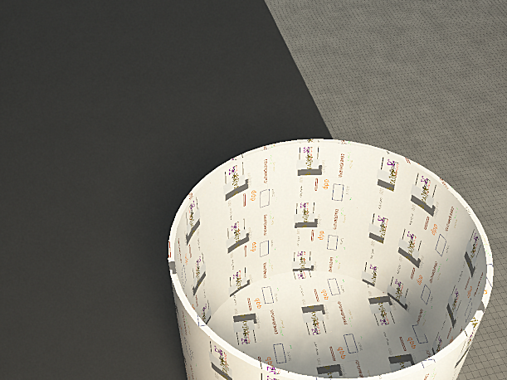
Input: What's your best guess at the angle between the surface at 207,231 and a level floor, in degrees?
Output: 89
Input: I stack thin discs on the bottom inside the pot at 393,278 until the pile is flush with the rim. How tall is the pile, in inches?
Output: 7
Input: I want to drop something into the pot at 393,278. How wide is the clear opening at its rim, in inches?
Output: 9
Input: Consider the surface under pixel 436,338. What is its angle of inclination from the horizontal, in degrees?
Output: 89
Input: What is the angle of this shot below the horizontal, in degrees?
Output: 44
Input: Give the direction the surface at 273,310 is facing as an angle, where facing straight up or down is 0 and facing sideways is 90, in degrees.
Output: 0
